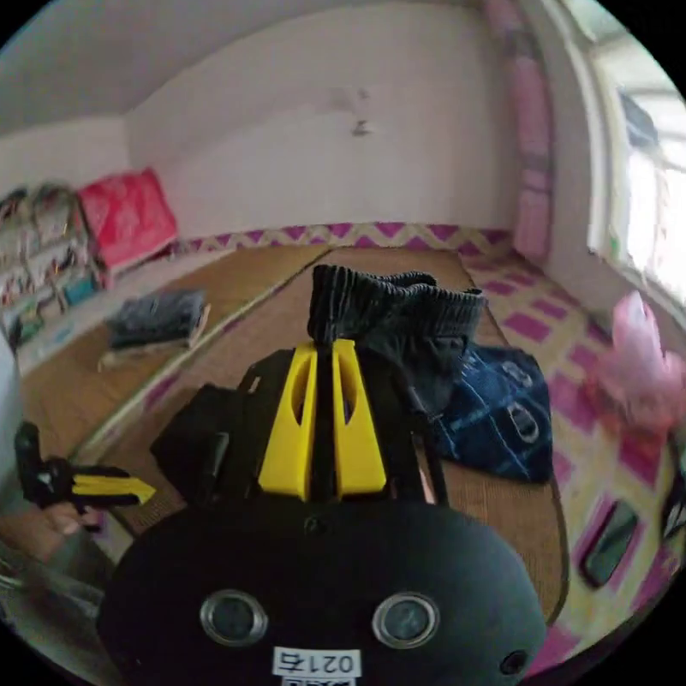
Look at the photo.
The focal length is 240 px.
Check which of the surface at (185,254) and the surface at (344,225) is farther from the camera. the surface at (185,254)
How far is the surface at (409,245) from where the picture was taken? 1.95 m
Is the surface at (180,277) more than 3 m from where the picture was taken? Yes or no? no
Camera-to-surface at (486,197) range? 1.59 m
